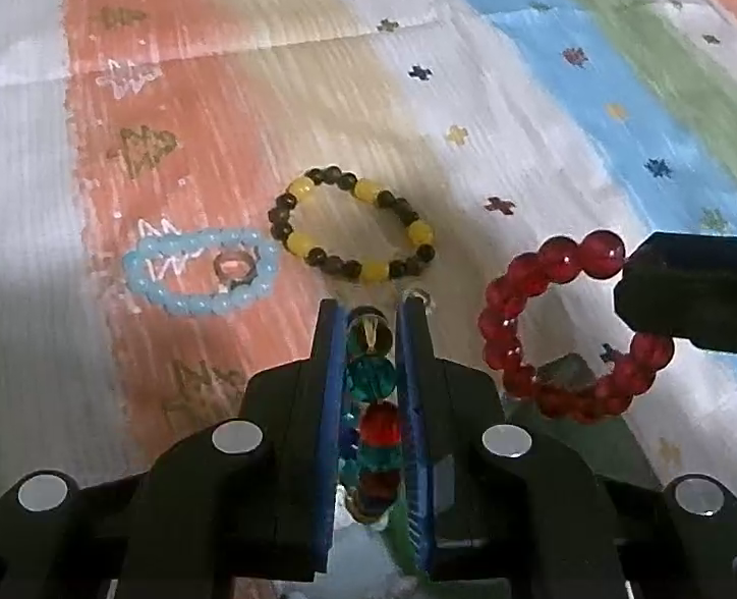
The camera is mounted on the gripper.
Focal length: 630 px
Prompt: Need to know how much deeper the surface at (56, 454) is than the surface at (502, 440). Use millimeters.
Response: The gap is 162 mm.

Prompt: Estimate how far from the lens the surface at (3, 325) is. Use millimeters.
Response: I'd say 267 mm.

Prompt: depth of the surface at (179, 167)
Use millimeters.
Response: Somewhere near 333 mm.

Prompt: distance camera the surface at (433, 244)
Use millimeters.
Response: The camera is 337 mm from the surface at (433, 244).

Prompt: Which is closer to where the photo was taken from, the surface at (469, 593) or the surface at (412, 58)?
Response: Going with the surface at (469, 593).

